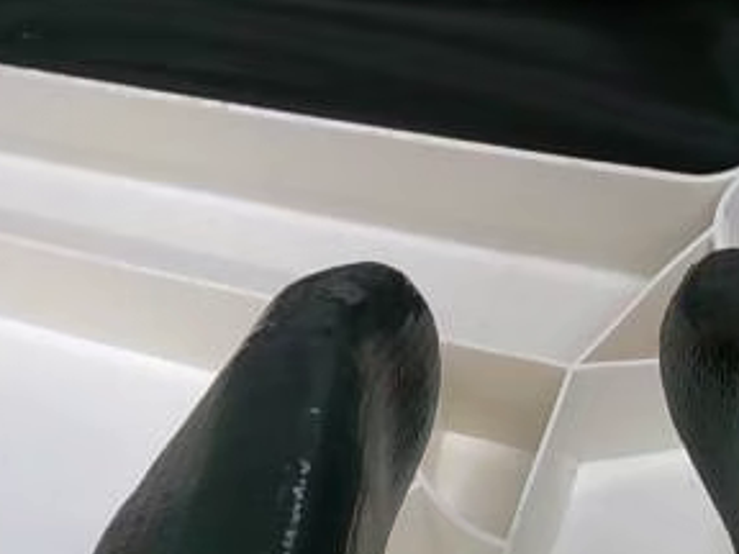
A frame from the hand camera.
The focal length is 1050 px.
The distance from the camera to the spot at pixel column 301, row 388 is 7.3 centimetres.
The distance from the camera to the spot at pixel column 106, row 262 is 26.6 centimetres.
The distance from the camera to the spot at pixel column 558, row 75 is 32.5 centimetres.
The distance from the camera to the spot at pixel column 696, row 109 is 30.4 centimetres.
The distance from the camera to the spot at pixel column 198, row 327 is 26.3 centimetres.
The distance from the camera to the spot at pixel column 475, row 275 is 27.1 centimetres.
